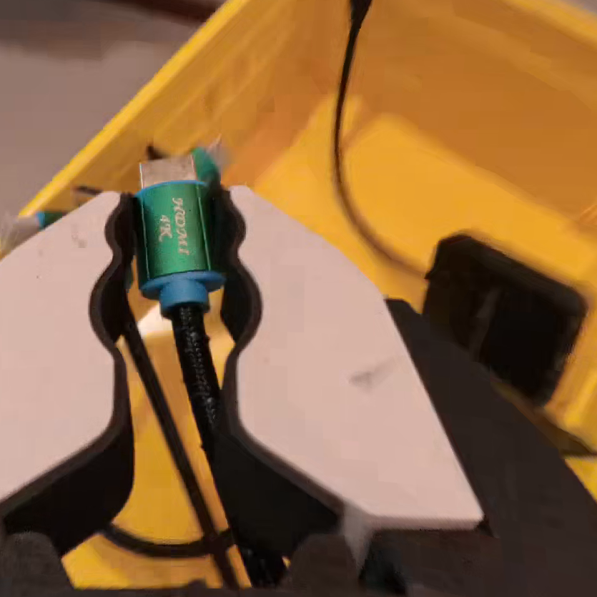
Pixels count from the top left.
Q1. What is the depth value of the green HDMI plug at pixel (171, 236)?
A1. 12.2cm.

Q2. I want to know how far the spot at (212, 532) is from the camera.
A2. 26.3cm.

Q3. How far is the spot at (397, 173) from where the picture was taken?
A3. 33.4cm.

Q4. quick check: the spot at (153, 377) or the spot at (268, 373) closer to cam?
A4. The spot at (268, 373).

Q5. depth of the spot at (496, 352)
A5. 26.9cm.

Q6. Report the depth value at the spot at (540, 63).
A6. 27.4cm.

